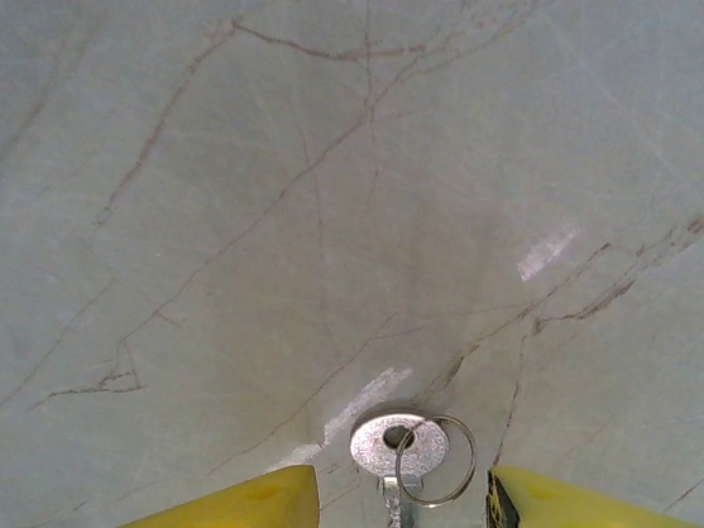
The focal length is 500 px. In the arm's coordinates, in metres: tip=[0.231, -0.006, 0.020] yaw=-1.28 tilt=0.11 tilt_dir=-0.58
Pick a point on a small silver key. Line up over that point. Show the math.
Small silver key: pixel (377, 436)
Spot straight below the gripper: (397, 451)
Offset right in the image ~ -0.004 m
Offset up in the image ~ 0.004 m
Image right, in the arm's axes = (cos(yaw), sin(yaw)) = (cos(-1.28), sin(-1.28)) = (0.287, -0.958)
Image up, in the arm's axes = (-sin(yaw), cos(yaw)) = (0.958, 0.287)
Move = offset right * image right + offset up * image up = -0.004 * (0.287, -0.958) + 0.004 * (0.958, 0.287) = (0.003, 0.005) m
Goal = tip + move = (0.231, -0.006) + (0.003, 0.005) = (0.234, -0.001) m
Distance to move = sqrt(0.003**2 + 0.005**2) = 0.006 m
Lined up before moving (within 0.02 m)? 0.006 < 0.02, so yes
